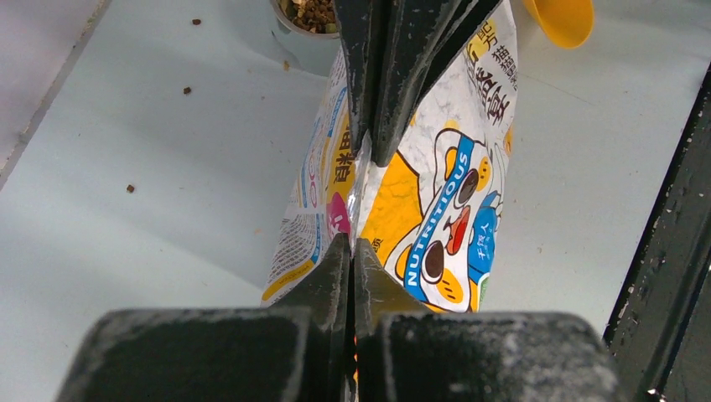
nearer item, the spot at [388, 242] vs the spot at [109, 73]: the spot at [388, 242]
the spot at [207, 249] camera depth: 41.4 centimetres
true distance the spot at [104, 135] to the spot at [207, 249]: 19.9 centimetres
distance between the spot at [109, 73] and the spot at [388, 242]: 47.1 centimetres
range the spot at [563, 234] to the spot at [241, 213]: 35.9 centimetres
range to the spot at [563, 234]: 39.0 centimetres
